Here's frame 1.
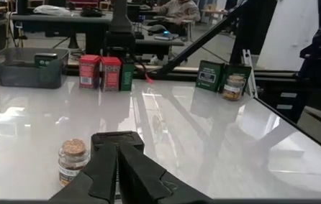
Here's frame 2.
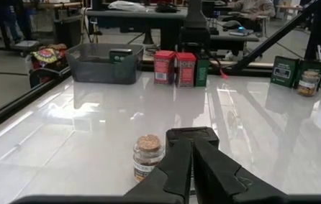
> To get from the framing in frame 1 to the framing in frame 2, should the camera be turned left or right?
Left
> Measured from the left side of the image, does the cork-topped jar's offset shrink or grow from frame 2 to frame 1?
Shrink
